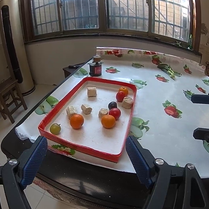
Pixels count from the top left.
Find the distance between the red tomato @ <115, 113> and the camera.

The camera is 31.5 cm from the red tomato @ <115, 113>.

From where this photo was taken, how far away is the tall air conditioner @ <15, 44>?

Roughly 127.0 cm from the viewpoint.

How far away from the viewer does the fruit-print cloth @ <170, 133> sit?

29.4 cm, roughly.

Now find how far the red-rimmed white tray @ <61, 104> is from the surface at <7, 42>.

My estimate is 177.8 cm.

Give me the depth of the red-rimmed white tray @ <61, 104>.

Roughly 34.0 cm from the viewpoint.

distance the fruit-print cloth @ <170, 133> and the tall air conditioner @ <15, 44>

About 203.1 cm.

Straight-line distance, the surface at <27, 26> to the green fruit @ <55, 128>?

My estimate is 215.8 cm.

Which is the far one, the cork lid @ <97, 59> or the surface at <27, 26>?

The surface at <27, 26> is the farther one.

